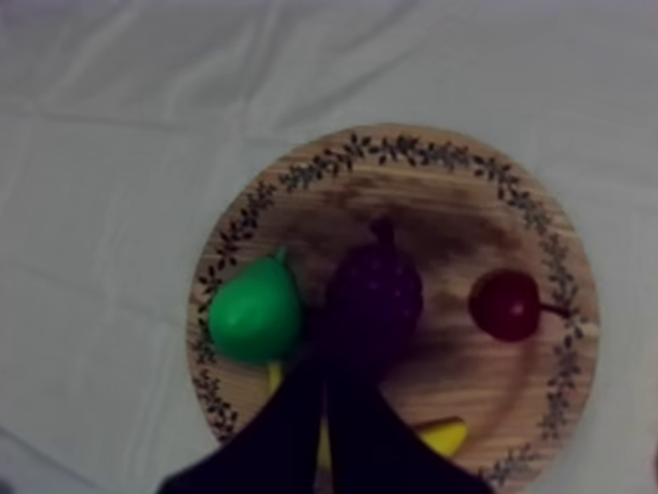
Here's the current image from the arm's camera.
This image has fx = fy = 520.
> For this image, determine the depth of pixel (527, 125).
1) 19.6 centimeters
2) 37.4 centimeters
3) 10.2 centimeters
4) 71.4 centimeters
2)
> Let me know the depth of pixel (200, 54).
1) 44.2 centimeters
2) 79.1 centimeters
1)
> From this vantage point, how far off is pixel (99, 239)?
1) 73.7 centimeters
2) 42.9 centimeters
2)
